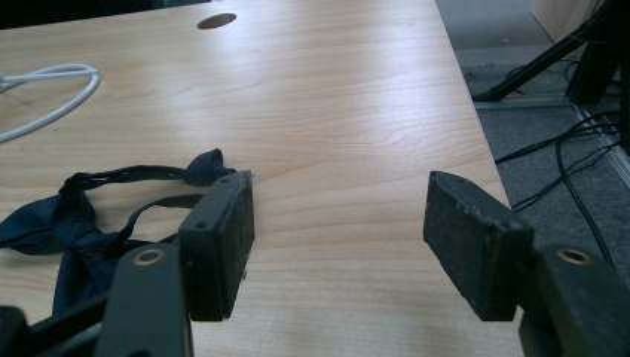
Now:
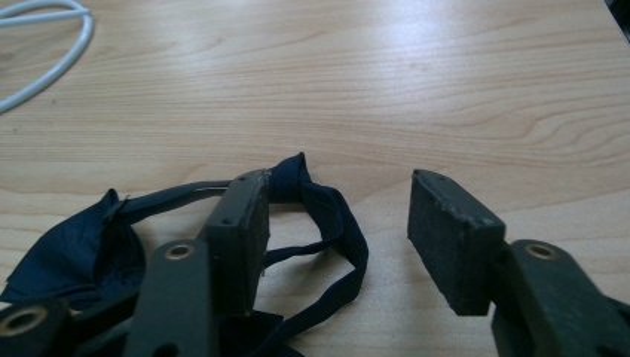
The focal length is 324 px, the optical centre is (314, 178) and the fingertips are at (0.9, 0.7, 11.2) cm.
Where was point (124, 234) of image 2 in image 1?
[81, 201]
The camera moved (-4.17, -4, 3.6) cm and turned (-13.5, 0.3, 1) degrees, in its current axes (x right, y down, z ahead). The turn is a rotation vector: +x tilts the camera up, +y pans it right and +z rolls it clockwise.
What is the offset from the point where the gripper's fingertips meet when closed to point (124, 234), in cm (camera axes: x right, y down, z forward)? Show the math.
Same point in image 1: (81, 201)
Lens distortion: small
Corrected for the turn = (81, 201) rotated by (13.5, -0.3, -1) degrees = (76, 128)
Shift in y = 128 - 234 = -106 px
Pixels from centre = 128 - 178 = -50 px
Depth = (focal length * move down - pixels from centre * move ahead) / shift = (324 * (-4) - (-50) * 3.6) / (-106) = (-1296 - (-180)) / (-106) = -1116 / (-106) = 10.5 cm
Right of the camera = (x - centre x) * depth / focal length = (124 - 314) * 10.5 / 324 = -6.2 cm
Down from the camera = (y - centre y) * depth / focal length = (234 - 178) * 10.5 / 324 = 1.8 cm
From the fingertips = (right, down, depth) - fingertips = (-6.2, 1.8, 10.5) - (0.9, 0.7, 11.2) = (-7.1, 1.1, -0.7) cm
Between the fingers? no
